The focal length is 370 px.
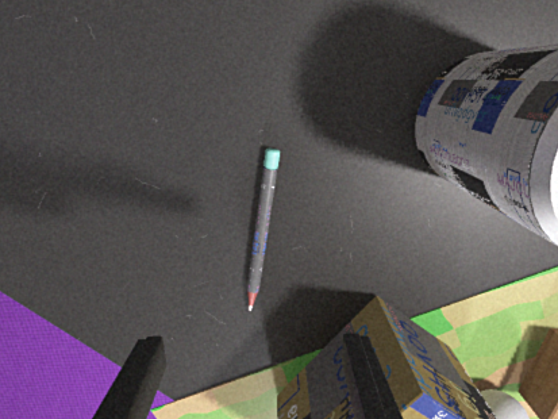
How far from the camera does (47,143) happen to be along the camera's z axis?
0.218 metres

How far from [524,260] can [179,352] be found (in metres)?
0.253

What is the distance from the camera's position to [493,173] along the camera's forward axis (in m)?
0.141

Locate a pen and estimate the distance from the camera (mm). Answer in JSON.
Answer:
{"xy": [262, 222], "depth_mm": 228}

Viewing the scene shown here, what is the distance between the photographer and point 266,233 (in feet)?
0.764

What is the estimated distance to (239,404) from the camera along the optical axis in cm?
28.8

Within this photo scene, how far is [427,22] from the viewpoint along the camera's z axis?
0.658ft

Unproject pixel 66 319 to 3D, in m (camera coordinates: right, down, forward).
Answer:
(-0.154, 0.080, 0.260)

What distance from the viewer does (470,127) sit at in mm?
155

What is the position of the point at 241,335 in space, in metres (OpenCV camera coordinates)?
(-0.029, 0.094, 0.268)

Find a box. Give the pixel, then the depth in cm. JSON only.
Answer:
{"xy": [427, 404], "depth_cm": 17.8}

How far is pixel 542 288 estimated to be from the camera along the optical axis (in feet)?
0.843

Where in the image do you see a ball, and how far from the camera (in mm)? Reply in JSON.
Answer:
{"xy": [510, 415], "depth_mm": 255}

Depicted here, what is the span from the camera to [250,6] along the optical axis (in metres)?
0.196

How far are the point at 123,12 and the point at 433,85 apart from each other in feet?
0.564
